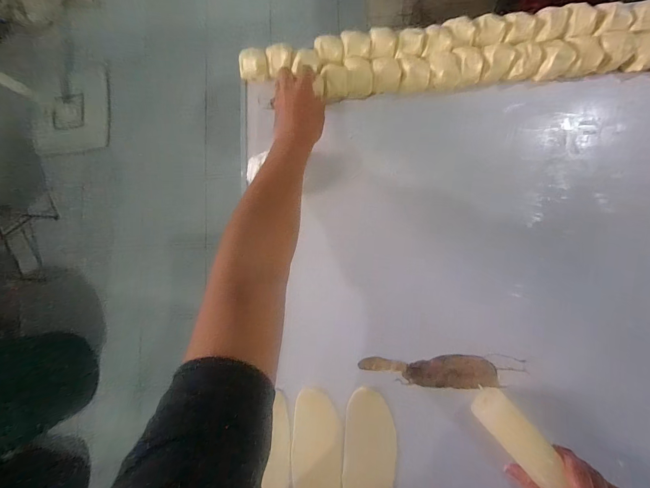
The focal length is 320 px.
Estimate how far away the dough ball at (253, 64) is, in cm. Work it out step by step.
Edges: (253, 47), (253, 81)
True size ≈ 5.9 cm
Size in the image = 81 − 47 = 34 px
Depth = focal length × true size ÷ size in the image = 320 × 5.9 ÷ 34 = 55.5 cm
